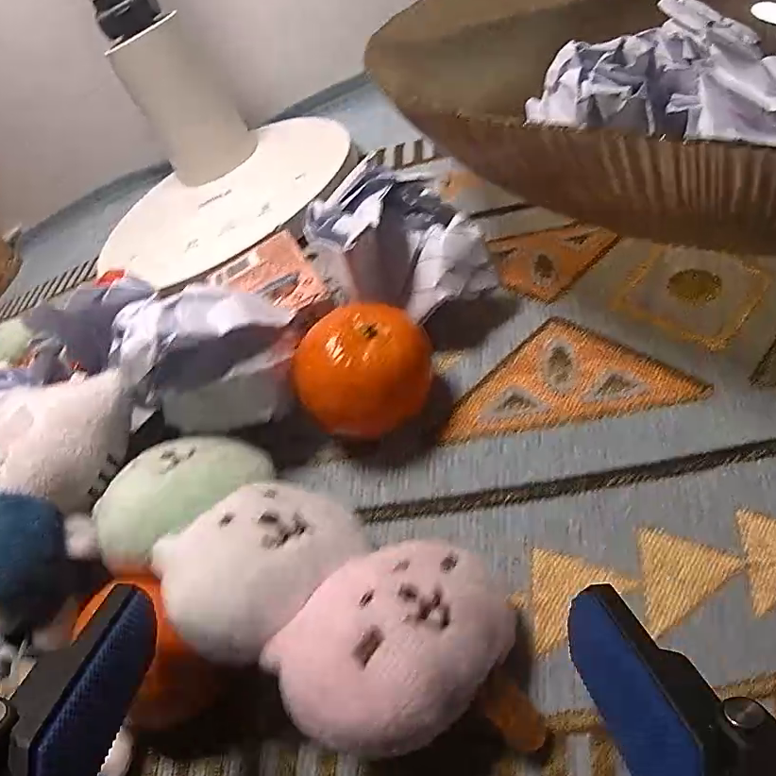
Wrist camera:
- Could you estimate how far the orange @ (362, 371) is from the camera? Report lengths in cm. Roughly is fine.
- 15cm.
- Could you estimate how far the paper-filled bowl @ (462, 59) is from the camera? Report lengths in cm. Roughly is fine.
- 24cm.
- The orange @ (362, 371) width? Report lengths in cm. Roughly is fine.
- 4cm.
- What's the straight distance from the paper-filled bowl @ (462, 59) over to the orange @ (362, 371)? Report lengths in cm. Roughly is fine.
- 19cm.
